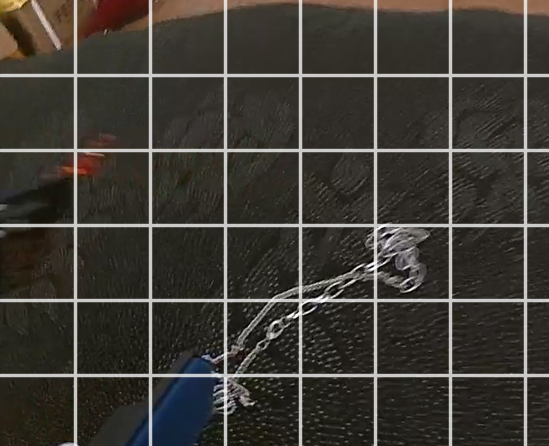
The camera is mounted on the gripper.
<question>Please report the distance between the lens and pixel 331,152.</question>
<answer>9.6 inches.</answer>
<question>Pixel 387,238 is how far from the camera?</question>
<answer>8.1 inches.</answer>
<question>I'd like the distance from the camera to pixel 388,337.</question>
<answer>7.1 inches.</answer>
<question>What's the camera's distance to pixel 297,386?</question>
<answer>7.2 inches.</answer>
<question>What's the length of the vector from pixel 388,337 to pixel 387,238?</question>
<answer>1.9 inches.</answer>
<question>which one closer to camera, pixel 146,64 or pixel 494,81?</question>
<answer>Pixel 494,81.</answer>
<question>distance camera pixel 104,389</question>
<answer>8.2 inches.</answer>
